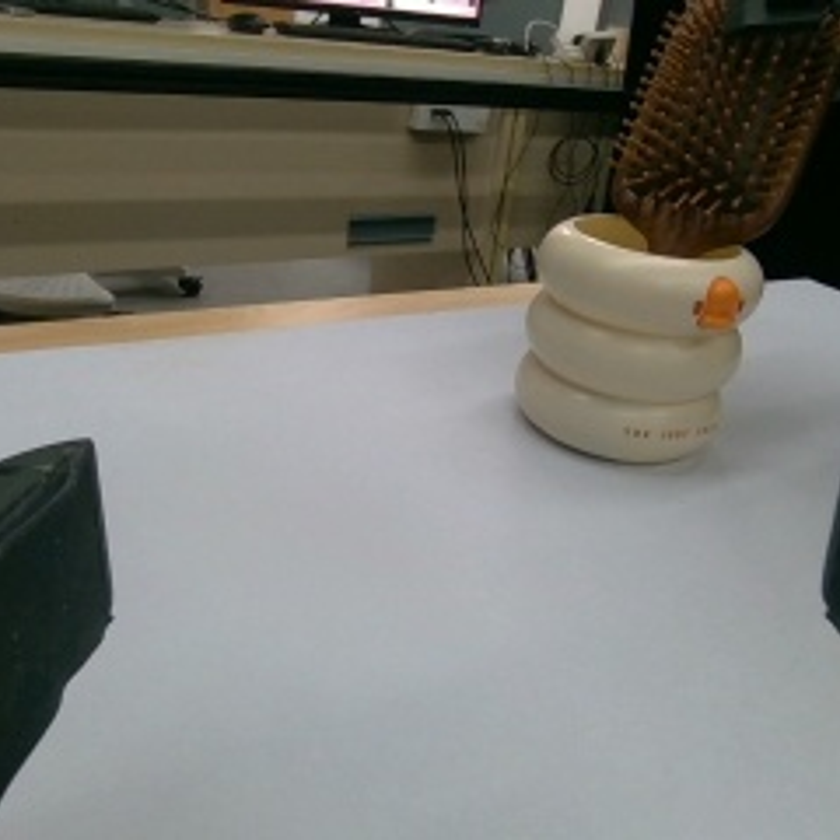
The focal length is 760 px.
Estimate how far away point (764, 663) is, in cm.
25.1
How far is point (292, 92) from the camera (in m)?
1.138
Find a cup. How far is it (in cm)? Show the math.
Location: (631, 341)
Opposite edges: (525, 315), (735, 369)
Apparent size = √((735 − 525)² + (369 − 315)²) = 217 px
Actual size ≈ 9.8 cm
Depth = focal length × actual size / apparent size = 760 × 9.8 / 217 = 34.3 cm
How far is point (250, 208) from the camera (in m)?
1.501
